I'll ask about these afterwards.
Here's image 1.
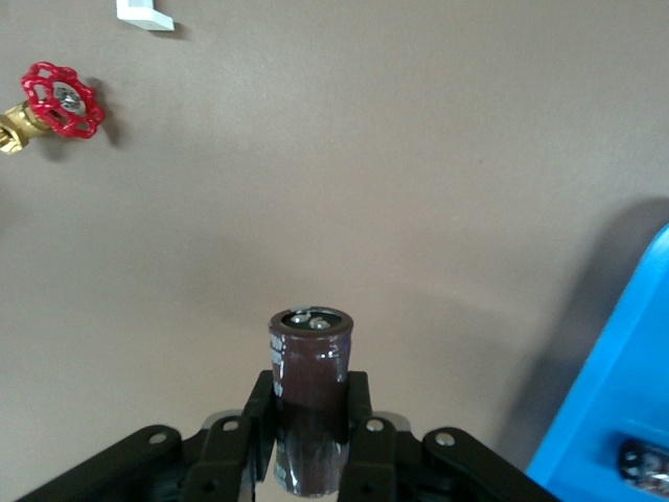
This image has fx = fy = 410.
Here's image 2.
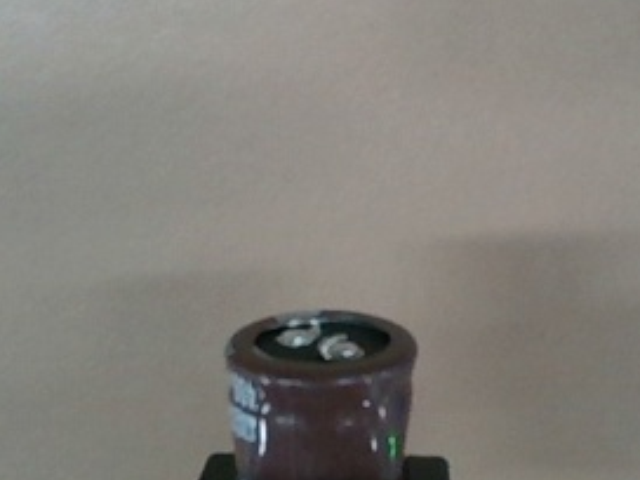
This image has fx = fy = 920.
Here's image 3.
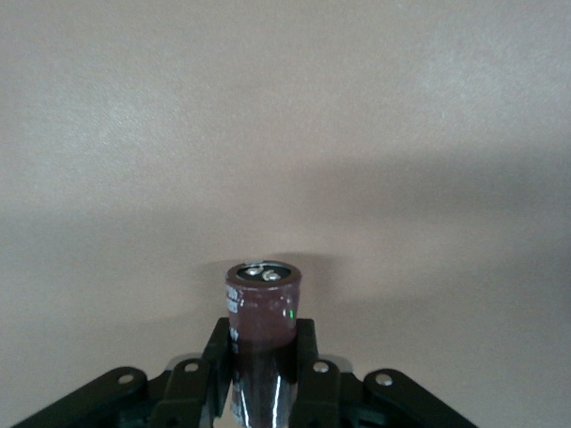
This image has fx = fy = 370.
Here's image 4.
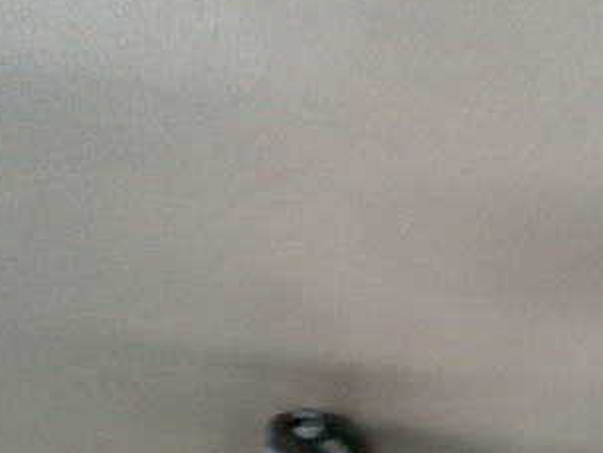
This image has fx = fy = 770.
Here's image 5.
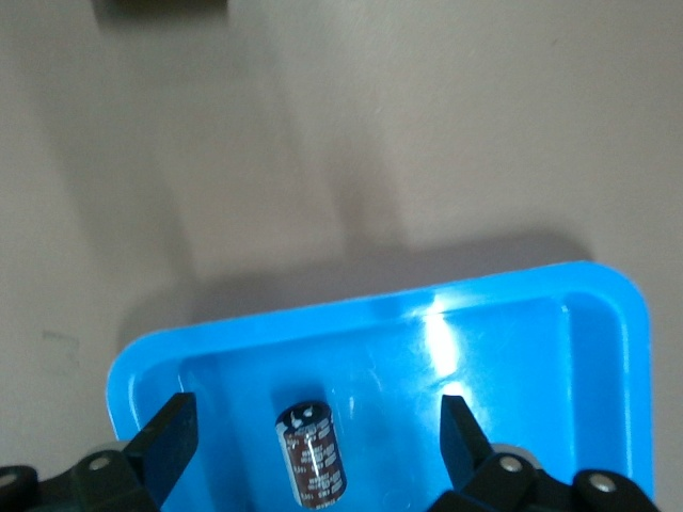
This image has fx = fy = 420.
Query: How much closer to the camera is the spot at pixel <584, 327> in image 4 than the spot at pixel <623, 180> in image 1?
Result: 52 mm
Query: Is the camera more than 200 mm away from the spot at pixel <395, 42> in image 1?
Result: yes
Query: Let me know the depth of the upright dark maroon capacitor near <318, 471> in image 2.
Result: 135 mm
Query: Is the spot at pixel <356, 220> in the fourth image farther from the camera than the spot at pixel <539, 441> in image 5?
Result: no
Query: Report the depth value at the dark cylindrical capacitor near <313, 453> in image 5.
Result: 207 mm
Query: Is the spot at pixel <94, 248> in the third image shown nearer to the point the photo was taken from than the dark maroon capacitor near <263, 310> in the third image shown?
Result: no
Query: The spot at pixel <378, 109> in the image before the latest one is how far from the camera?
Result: 200 mm
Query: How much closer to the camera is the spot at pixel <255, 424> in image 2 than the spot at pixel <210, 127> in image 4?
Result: 74 mm
